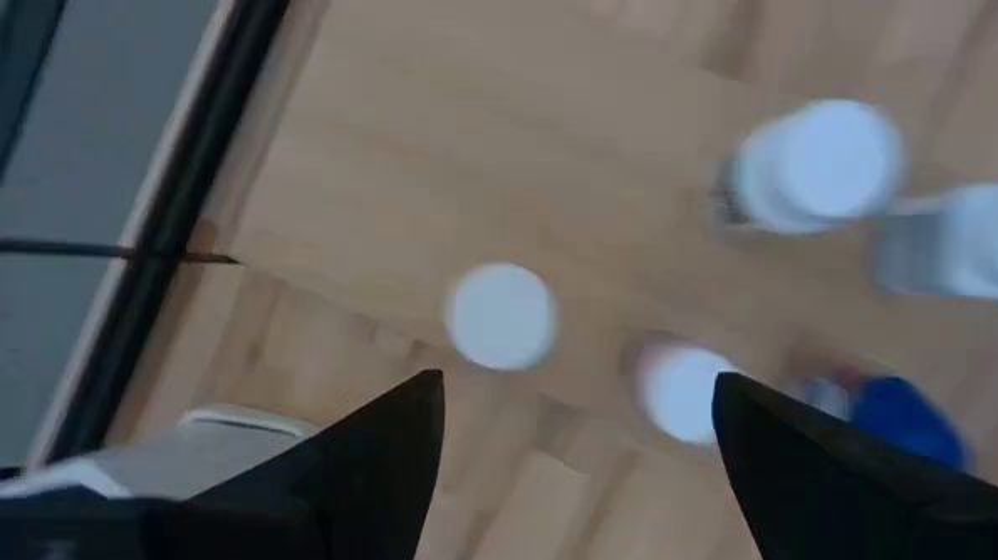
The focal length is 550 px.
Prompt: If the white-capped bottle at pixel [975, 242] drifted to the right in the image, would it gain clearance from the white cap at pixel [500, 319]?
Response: yes

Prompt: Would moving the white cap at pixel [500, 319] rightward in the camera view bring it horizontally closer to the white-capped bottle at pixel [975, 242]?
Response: yes

